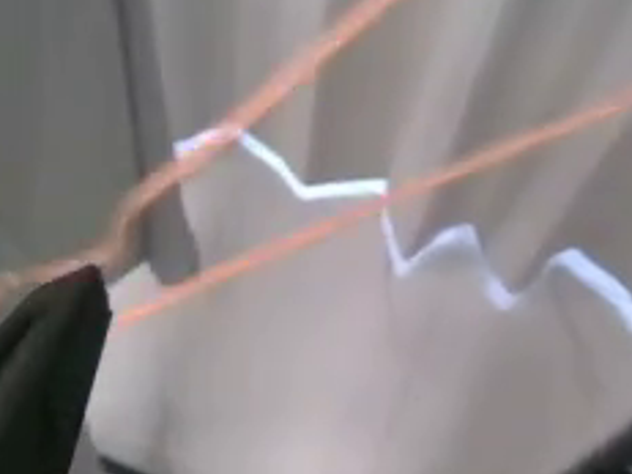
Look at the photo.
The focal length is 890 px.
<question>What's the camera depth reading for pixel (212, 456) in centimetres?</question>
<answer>116</answer>
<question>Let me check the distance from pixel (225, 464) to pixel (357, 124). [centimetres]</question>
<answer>50</answer>
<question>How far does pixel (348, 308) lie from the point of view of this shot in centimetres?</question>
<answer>128</answer>
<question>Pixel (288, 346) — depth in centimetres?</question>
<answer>124</answer>
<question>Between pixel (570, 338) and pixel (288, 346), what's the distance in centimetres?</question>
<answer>42</answer>
